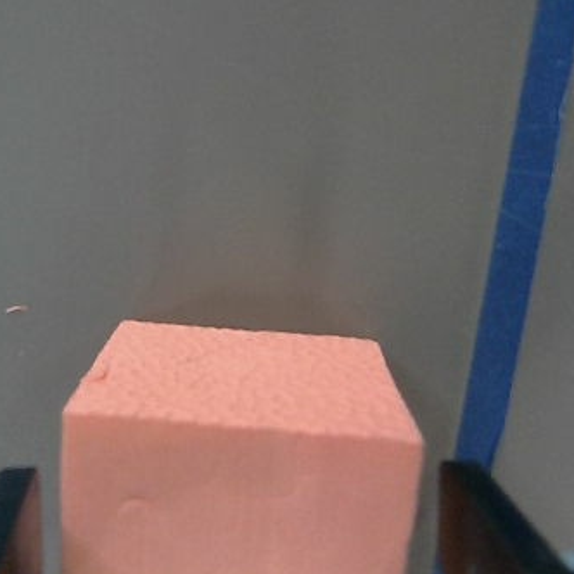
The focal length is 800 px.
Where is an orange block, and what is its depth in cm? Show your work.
Pixel: (239, 464)
Edges: (62, 469), (416, 476)
Size in the image = √((416 - 62)² + (476 - 469)²) = 354 px
True size ≈ 5.6 cm
Depth = focal length · true size / size in the image = 800 · 5.6 / 354 = 12.7 cm
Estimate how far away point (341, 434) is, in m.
0.125
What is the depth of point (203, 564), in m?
0.127
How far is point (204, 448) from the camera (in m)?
0.126
